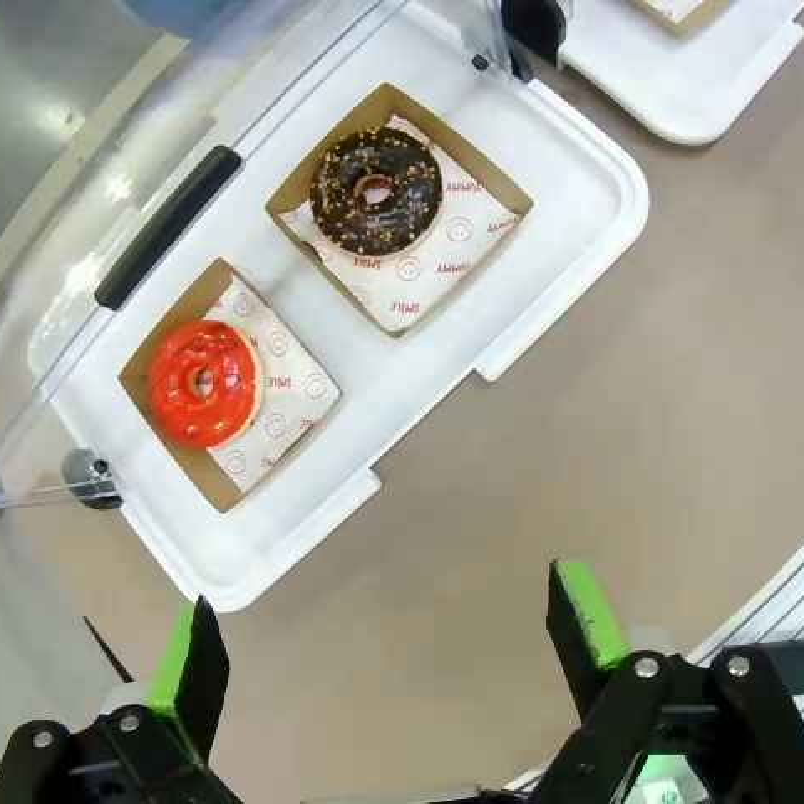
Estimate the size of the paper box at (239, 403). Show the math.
Real span ≈ 14.3 cm
Edges: (163, 318), (287, 458)
Span in pixels = sqrt((287 - 163)^2 + (458 - 318)^2) = 187 px
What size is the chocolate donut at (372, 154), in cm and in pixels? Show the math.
Real span ≈ 8.9 cm
Edges: (310, 191), (441, 191)
Span in pixels = 441 - 310 = 131 px
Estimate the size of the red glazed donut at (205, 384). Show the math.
Real span ≈ 9.2 cm
Edges: (206, 320), (206, 446)
Span in pixels = 446 - 320 = 126 px
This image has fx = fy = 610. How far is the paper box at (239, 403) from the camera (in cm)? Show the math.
Distance = focal length * real span / span in pixels = 610 * 14.3 / 187 = 46.6 cm
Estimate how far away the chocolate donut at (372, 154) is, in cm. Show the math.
Distance = focal length * real span / span in pixels = 610 * 8.9 / 131 = 41.4 cm
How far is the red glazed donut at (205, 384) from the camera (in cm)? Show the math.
Distance = focal length * real span / span in pixels = 610 * 9.2 / 126 = 44.5 cm
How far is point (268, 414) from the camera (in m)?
0.450
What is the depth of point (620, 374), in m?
0.378
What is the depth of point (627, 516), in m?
0.378
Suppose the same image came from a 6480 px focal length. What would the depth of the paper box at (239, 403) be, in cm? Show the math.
Distance = focal length * real span / span in pixels = 6480 * 14.3 / 187 = 495.5 cm
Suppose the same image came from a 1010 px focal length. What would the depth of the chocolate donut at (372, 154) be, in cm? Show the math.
Distance = focal length * real span / span in pixels = 1010 * 8.9 / 131 = 68.6 cm
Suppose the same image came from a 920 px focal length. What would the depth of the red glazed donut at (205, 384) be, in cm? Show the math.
Distance = focal length * real span / span in pixels = 920 * 9.2 / 126 = 67.2 cm
